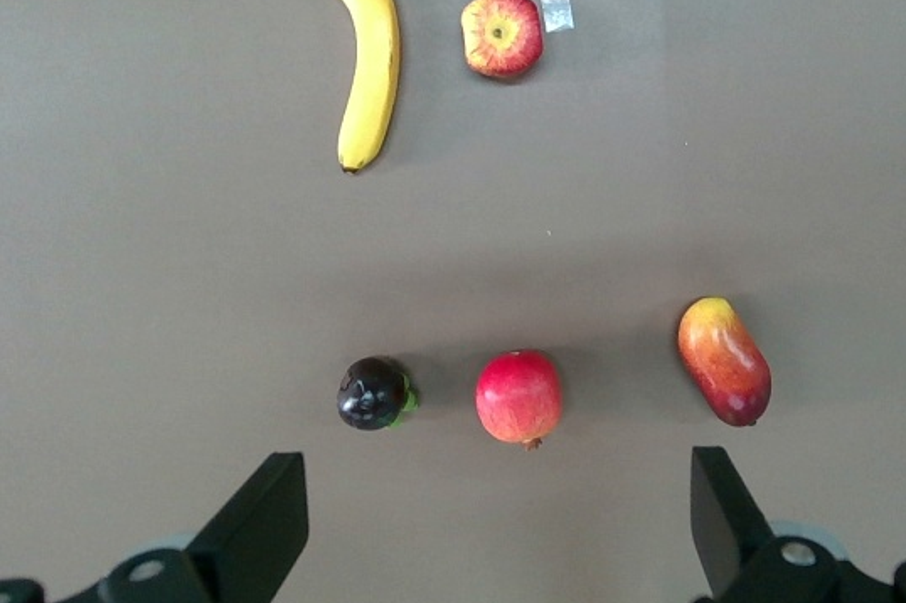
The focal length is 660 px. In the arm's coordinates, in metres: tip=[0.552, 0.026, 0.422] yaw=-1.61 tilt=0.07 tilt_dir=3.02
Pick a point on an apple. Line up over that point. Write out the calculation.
Apple: at (504, 34)
Going straight down, the gripper lands at: (535, 210)
Error right in the image ≈ -0.020 m
Error up in the image ≈ 0.147 m
Image right, in the arm's axes = (cos(yaw), sin(yaw)) = (cos(-1.61), sin(-1.61)) = (-0.039, -0.999)
Image up, in the arm's axes = (-sin(yaw), cos(yaw)) = (0.999, -0.039)
Move = error right · image right + error up · image up = -0.020 · (-0.039, -0.999) + 0.147 · (0.999, -0.039) = (0.148, 0.014) m
Target = tip + move = (0.552, 0.026) + (0.148, 0.014) = (0.700, 0.040) m
Length of the move = √(0.148² + 0.014²) = 0.149 m
Lined up before moving (within 0.02 m)? 0.149 ≥ 0.02, so no
